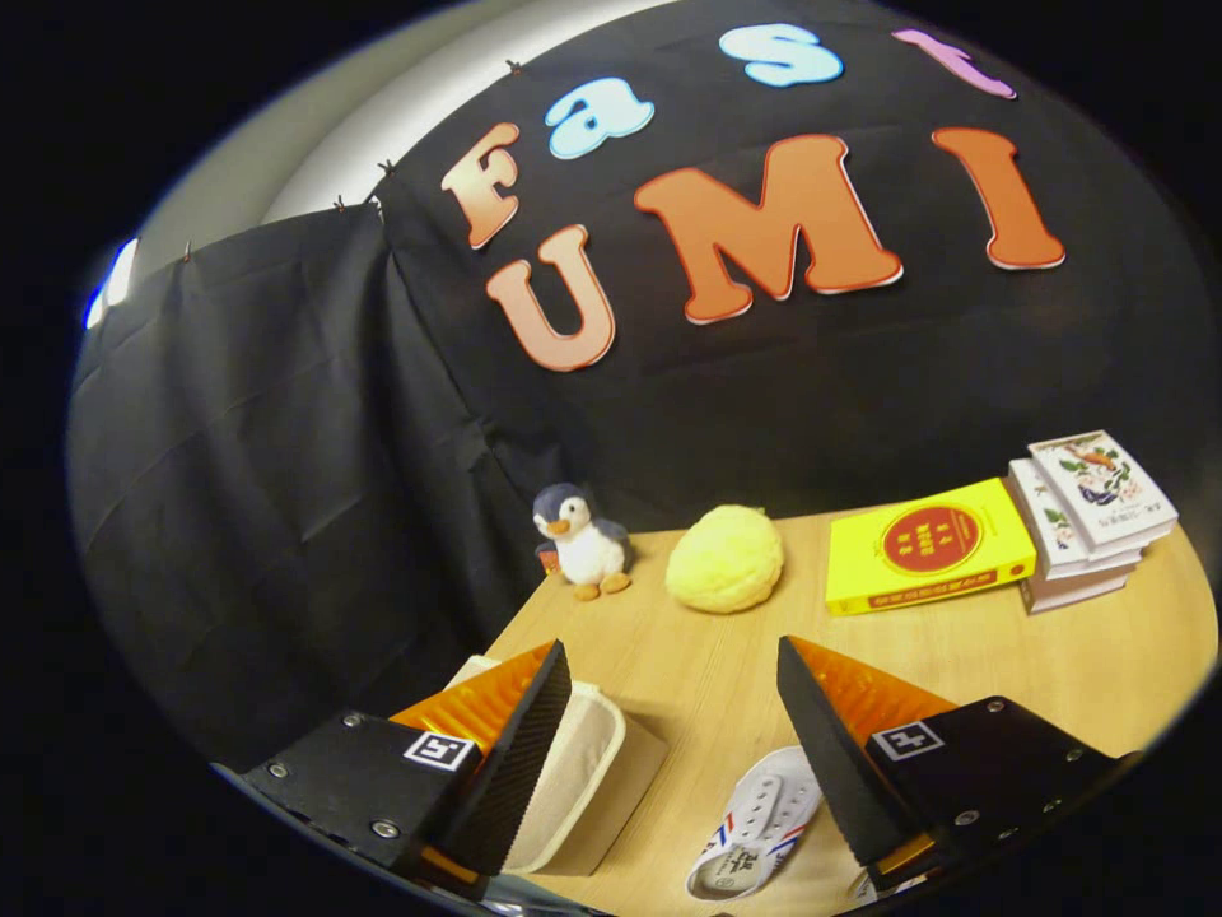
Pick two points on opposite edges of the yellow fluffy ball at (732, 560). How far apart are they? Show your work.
Physical size ≈ 15.5 cm
Edges: (673, 550), (783, 569)
Size in pixels = √((783 - 673)² + (569 - 550)²) = 112 px
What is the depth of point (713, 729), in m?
0.394
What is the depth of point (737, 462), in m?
0.792
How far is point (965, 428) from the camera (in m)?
0.559
